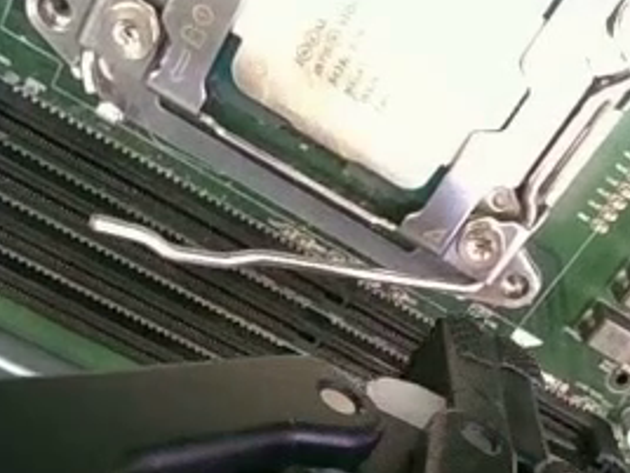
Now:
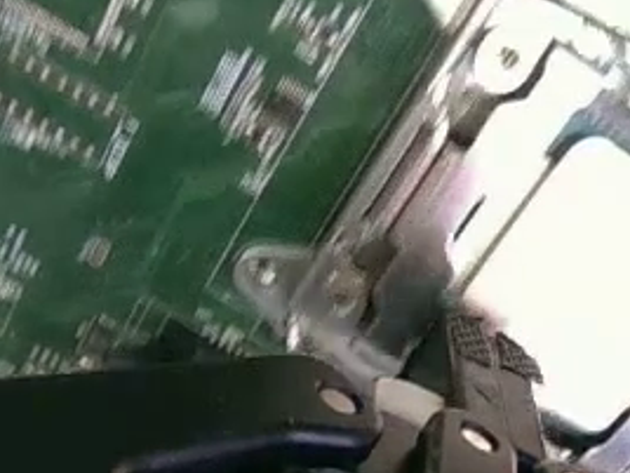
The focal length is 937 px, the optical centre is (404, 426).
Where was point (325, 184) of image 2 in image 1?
out of view
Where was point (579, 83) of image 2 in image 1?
out of view
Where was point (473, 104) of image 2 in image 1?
out of view
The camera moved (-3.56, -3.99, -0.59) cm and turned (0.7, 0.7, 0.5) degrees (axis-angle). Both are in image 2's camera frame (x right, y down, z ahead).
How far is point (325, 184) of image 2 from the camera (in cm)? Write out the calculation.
Same point in image 1: out of view, so can't triangulate
Estimated depth ≈ 14.9 cm
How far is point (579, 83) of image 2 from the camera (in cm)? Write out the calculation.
Same point in image 1: out of view, so can't triangulate
Estimated depth ≈ 13.6 cm
